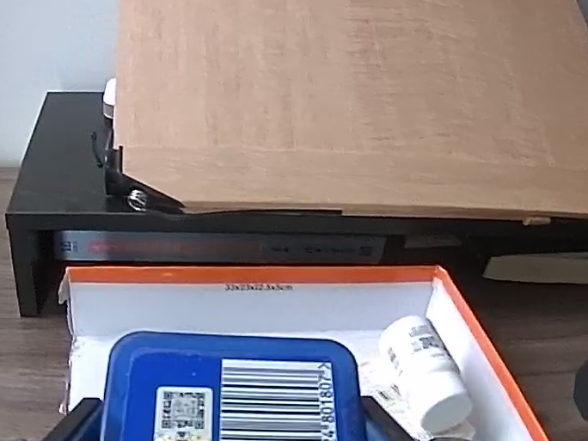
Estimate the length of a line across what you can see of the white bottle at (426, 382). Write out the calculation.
Real size: about 2.9 cm
Edge pixels: (403, 394), (457, 367)
Size in the image = sqrt((457 - 403)^2 + (394 - 367)^2) = 60 px
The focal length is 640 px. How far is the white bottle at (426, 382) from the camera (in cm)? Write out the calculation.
Depth = focal length * real size / size in the image = 640 * 2.9 / 60 = 30.9 cm
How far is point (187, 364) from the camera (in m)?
0.137
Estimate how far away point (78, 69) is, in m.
0.511
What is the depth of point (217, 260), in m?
0.383
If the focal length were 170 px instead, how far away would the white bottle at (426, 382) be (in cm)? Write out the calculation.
Depth = focal length * real size / size in the image = 170 * 2.9 / 60 = 8.2 cm
